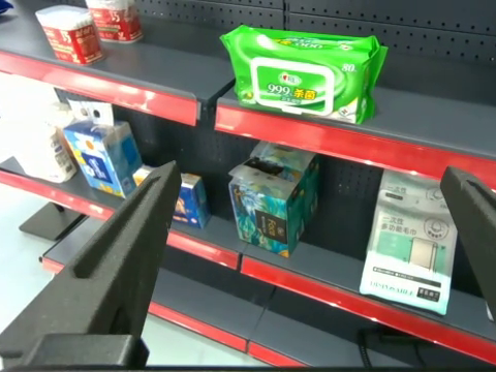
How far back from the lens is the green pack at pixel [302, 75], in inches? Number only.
17.1

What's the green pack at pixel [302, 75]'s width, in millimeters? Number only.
108

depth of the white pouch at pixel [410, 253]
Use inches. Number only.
27.3

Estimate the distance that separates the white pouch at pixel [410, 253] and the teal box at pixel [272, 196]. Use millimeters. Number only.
309

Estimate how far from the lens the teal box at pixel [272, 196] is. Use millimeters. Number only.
672

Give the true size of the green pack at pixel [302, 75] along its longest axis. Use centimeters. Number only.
19.8

